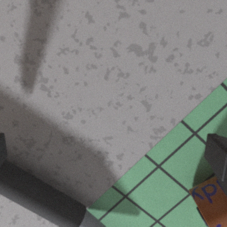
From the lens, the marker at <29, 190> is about 13.7 cm away.
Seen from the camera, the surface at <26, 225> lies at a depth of 16.4 cm.
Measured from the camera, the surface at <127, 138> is 14.7 cm away.
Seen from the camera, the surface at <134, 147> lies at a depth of 14.9 cm.
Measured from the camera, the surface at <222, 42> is 13.2 cm away.
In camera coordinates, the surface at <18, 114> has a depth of 13.9 cm.
